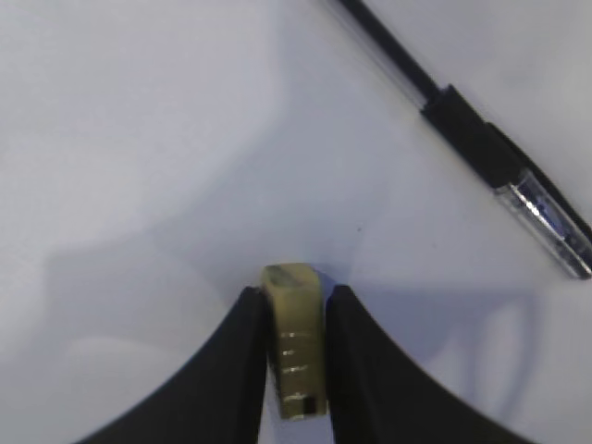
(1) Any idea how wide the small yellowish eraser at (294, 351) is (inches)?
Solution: The breadth of the small yellowish eraser at (294, 351) is about 0.4 inches.
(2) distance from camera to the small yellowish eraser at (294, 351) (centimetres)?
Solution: The depth of the small yellowish eraser at (294, 351) is 10.4 centimetres.
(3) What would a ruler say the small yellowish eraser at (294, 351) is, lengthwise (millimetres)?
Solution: The estimated length of the small yellowish eraser at (294, 351) is 36 millimetres.
